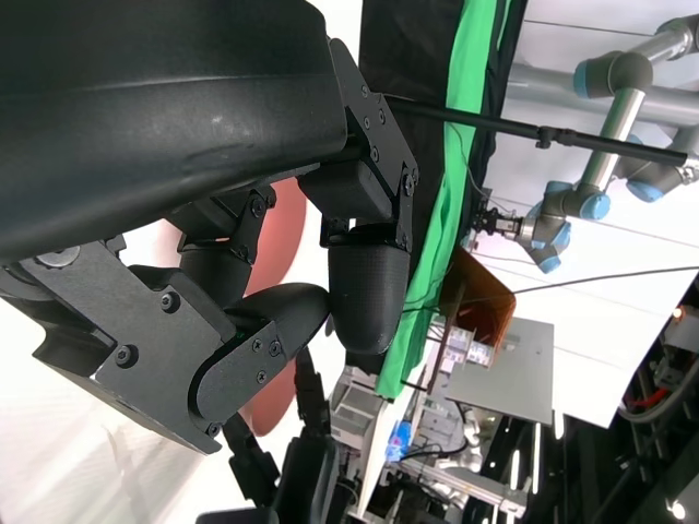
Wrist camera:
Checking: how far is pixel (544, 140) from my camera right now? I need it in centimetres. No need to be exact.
78 centimetres
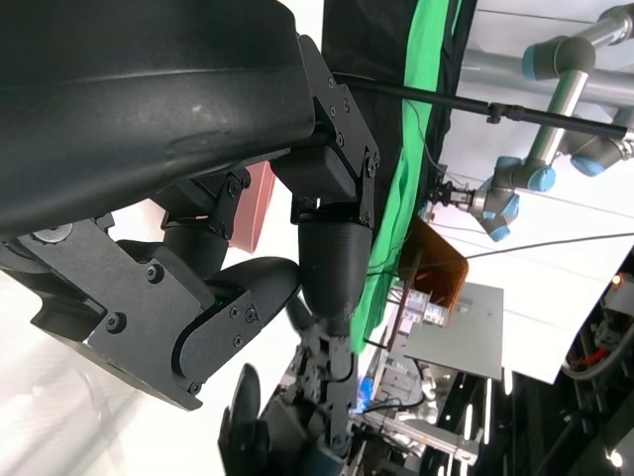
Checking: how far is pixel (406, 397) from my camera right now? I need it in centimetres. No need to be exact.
356 centimetres
